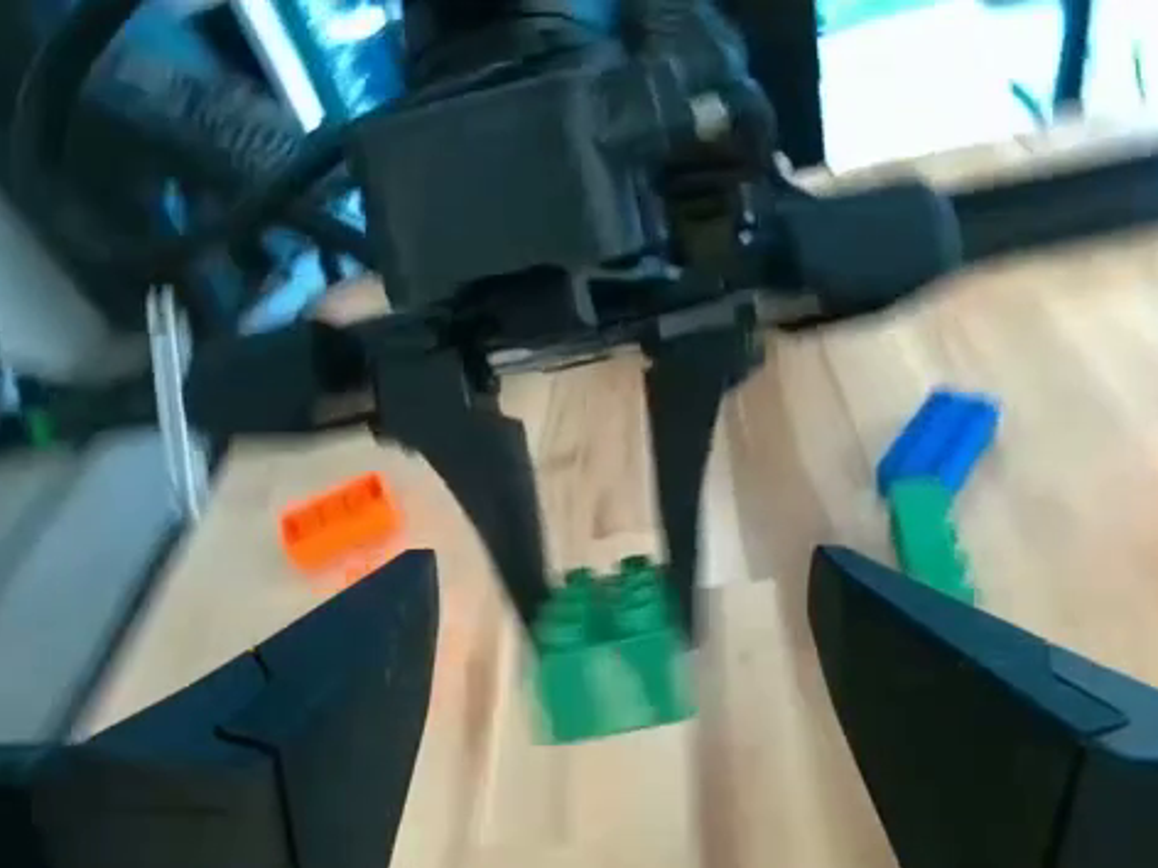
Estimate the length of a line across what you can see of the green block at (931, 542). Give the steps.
Physical size ≈ 2.4 cm
Edges: (895, 552), (955, 536)
Apparent size = √((955 - 895)² + (552 - 536)²) = 62 px
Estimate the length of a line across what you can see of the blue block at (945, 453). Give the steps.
Physical size ≈ 3.4 cm
Edges: (907, 426), (969, 470)
Apparent size = √((969 - 907)² + (470 - 426)²) = 76 px
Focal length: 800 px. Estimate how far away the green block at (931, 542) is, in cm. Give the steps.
Distance = focal length × physical size / apparent size = 800 × 2.4 / 62 = 31.0 cm
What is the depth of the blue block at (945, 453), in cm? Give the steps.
Distance = focal length × physical size / apparent size = 800 × 3.4 / 76 = 35.8 cm
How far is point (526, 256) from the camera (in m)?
0.151
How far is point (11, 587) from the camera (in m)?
1.868
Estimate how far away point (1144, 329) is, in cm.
41.7
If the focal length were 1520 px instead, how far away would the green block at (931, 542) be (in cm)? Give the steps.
Distance = focal length × physical size / apparent size = 1520 × 2.4 / 62 = 58.8 cm
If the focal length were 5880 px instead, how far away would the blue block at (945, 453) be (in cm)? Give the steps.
Distance = focal length × physical size / apparent size = 5880 × 3.4 / 76 = 263.1 cm
